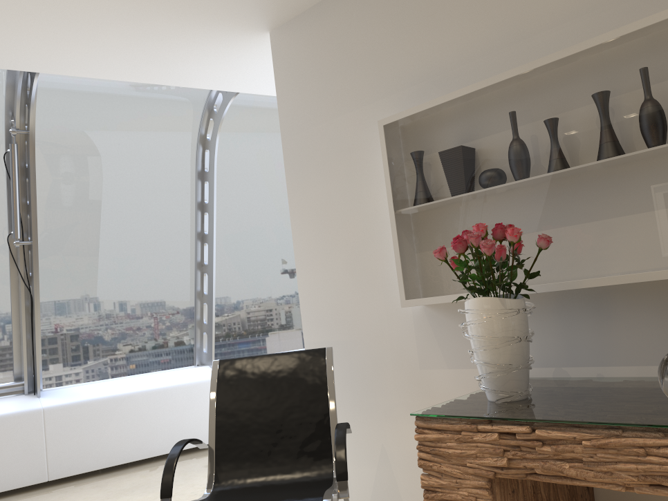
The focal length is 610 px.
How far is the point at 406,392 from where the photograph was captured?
3.13m

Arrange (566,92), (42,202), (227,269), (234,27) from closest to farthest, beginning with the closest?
(566,92) → (234,27) → (42,202) → (227,269)

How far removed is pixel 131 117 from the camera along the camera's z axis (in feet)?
17.6

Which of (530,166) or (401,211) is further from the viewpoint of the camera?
(401,211)

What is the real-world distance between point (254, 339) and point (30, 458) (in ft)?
7.79

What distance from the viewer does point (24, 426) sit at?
4804mm

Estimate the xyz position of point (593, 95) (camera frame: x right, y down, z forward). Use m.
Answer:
(0.97, -0.58, 2.30)

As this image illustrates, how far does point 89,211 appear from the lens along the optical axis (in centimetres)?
538

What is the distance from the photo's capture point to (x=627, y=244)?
7.29 ft

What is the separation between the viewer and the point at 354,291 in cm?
337

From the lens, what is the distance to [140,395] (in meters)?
5.31

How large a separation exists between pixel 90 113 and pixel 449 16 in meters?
3.43

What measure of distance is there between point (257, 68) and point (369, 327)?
215 centimetres

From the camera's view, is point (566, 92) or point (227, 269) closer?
point (566, 92)

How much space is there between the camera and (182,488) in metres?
4.38

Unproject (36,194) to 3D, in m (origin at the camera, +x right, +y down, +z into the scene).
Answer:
(-2.48, -0.47, 5.09)

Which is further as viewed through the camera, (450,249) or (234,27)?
(234,27)

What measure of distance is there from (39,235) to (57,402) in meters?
1.40

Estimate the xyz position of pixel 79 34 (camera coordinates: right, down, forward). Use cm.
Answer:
(-148, -126, 357)

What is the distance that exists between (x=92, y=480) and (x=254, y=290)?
2.33 meters

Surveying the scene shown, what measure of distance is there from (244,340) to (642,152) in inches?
191

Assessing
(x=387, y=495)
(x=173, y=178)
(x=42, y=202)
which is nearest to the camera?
(x=387, y=495)

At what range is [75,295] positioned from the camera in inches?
213
